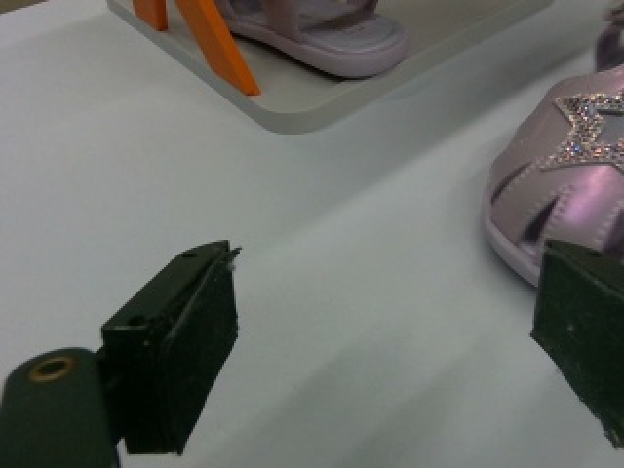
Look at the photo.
[request] What's the distance from my viewpoint to pixel (x=480, y=61)? A rough figure will do.
[reply] about 24 centimetres
[request] I'd like to know which is nearer the camera: pixel (x=295, y=351) or pixel (x=463, y=420).
[reply] pixel (x=463, y=420)
[request] Could you estimate how far pixel (x=328, y=69) is from the camera? A rough figure will do.
[reply] about 21 centimetres
[request] Out of pixel (x=143, y=149) and pixel (x=295, y=422), which is closer in?
[reply] pixel (x=295, y=422)
[request] please estimate depth for pixel (x=312, y=246)
A rough figure will do.
[reply] about 16 centimetres
[request] What's the as-the-crow-flies distance from pixel (x=295, y=422) to pixel (x=328, y=69)? A rough figure will do.
[reply] about 16 centimetres
